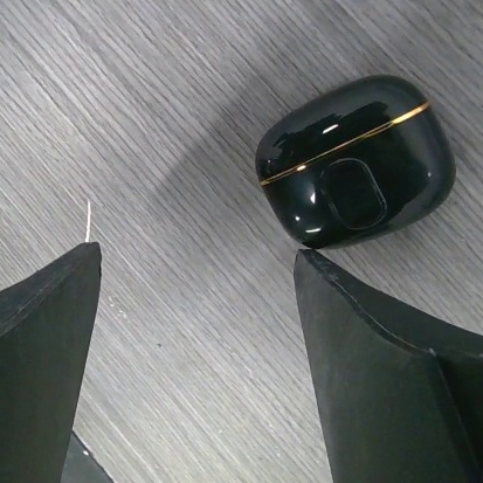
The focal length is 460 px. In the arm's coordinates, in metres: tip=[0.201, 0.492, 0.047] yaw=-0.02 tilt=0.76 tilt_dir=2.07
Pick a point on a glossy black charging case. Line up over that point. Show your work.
Glossy black charging case: pixel (357, 164)
Where the gripper would land: (227, 234)
Error right in the picture ≈ 0.048 m
Error up in the picture ≈ 0.033 m
Picture right, in the arm's axes = (cos(yaw), sin(yaw)) = (cos(-0.02), sin(-0.02)) = (1.000, -0.020)
Picture up, in the arm's axes = (-sin(yaw), cos(yaw)) = (0.020, 1.000)
Move = error right * picture right + error up * picture up = 0.048 * (1.000, -0.020) + 0.033 * (0.020, 1.000) = (0.049, 0.032) m
Target = tip + move = (0.201, 0.492) + (0.049, 0.032) = (0.250, 0.524) m
Distance to move = sqrt(0.049^2 + 0.032^2) = 0.059 m
Lined up before the move (within 0.02 m)? 0.059 >= 0.02, so no
